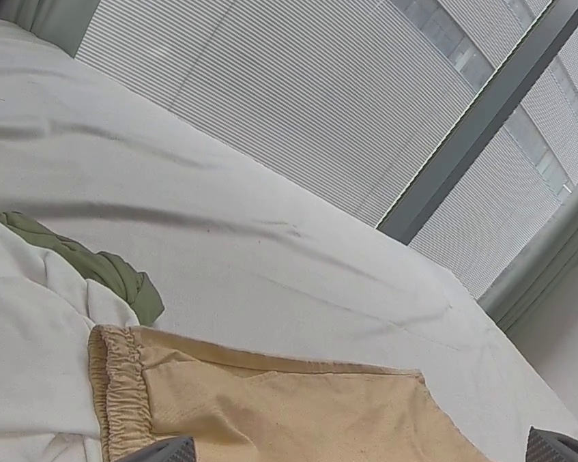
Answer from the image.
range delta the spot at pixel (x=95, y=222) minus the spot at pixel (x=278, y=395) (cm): 6.4
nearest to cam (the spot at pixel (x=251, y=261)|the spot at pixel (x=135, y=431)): spot at pixel (x=135, y=431)
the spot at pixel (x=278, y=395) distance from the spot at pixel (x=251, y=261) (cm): 23.6
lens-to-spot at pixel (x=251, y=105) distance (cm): 115.3
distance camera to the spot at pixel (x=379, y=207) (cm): 146.9
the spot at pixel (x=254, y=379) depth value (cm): 32.6
